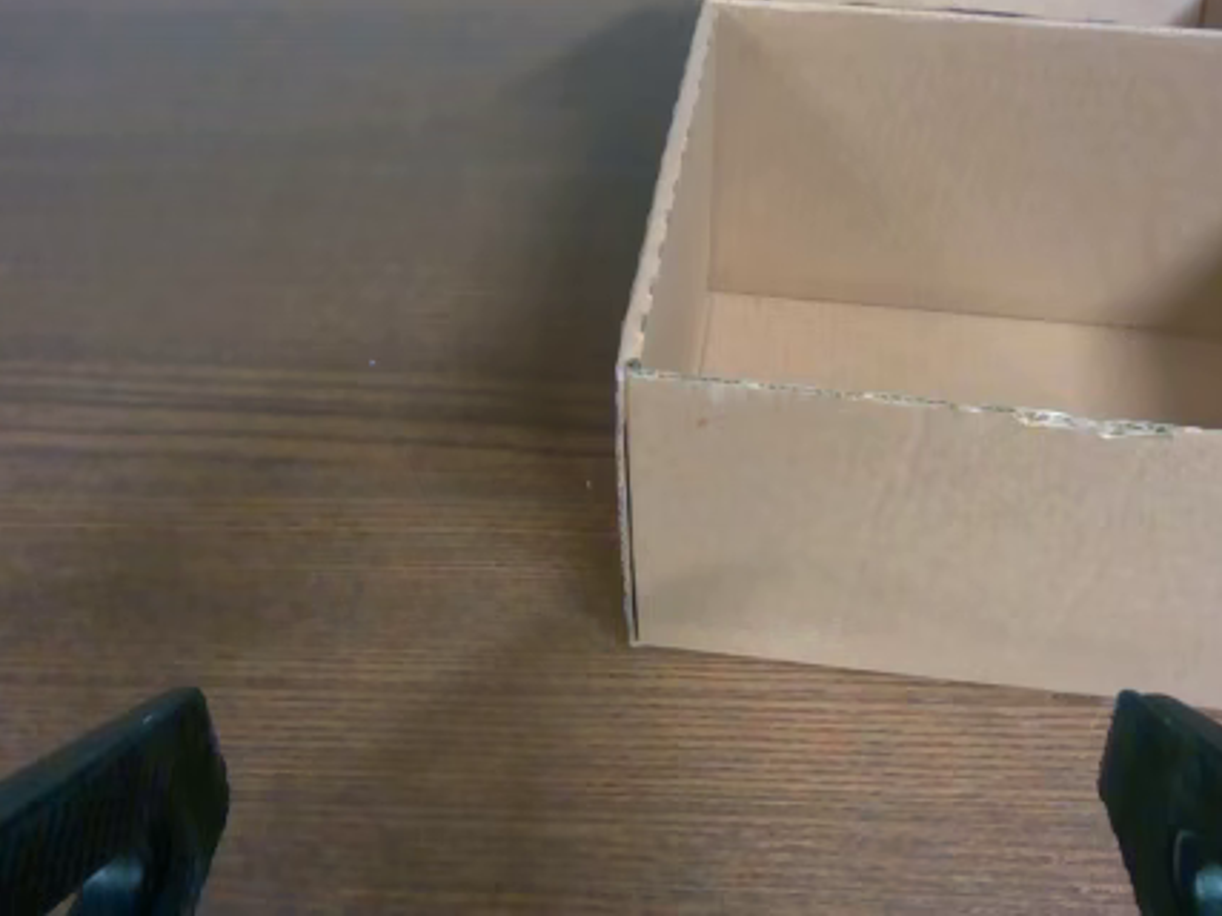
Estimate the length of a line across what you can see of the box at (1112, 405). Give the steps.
Physical size: about 16.8 cm
Opposite edges: (1093, 692), (1138, 26)
Size in pixels = sqrt((1138 - 1093)^2 + (692 - 26)^2) = 668 px
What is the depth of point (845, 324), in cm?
30.8
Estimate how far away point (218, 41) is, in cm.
43.2
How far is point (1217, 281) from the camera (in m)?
0.289
